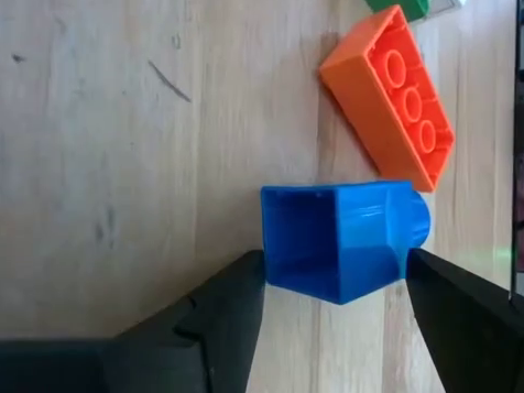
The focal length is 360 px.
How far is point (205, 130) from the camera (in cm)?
9.7
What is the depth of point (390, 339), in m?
0.163
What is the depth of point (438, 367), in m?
0.086
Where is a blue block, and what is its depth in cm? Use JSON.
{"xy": [344, 241], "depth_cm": 9.3}
